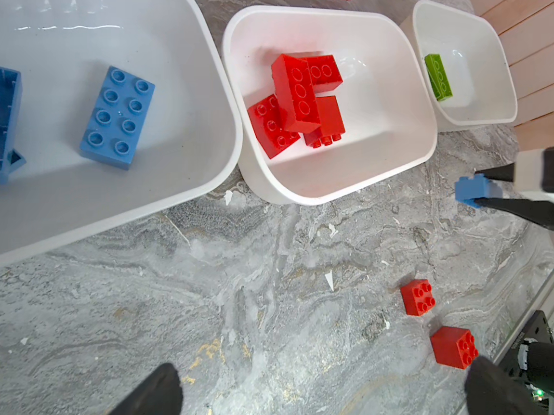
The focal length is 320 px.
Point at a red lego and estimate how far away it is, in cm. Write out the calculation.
Position in the image: (276, 140)
Opposite edges: (257, 103), (285, 148)
Size in pixels = √((285 - 257)² + (148 - 103)²) = 53 px
Real size ≈ 4.6 cm
Depth = focal length × real size / size in pixels = 320 × 4.6 / 53 = 27.8 cm
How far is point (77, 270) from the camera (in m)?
0.220
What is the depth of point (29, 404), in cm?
19.5
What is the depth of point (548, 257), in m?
0.626
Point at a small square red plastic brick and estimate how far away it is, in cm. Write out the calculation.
Position in the image: (453, 341)
Opposite edges: (434, 353), (474, 342)
Size in pixels = √((474 - 434)² + (353 - 342)²) = 41 px
Real size ≈ 4.7 cm
Depth = focal length × real size / size in pixels = 320 × 4.7 / 41 = 36.7 cm
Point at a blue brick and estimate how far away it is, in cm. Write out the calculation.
Position in the image: (125, 97)
Opposite edges: (102, 162), (132, 75)
Size in pixels = √((132 - 102)² + (162 - 75)²) = 92 px
Real size ≈ 6.5 cm
Depth = focal length × real size / size in pixels = 320 × 6.5 / 92 = 22.6 cm
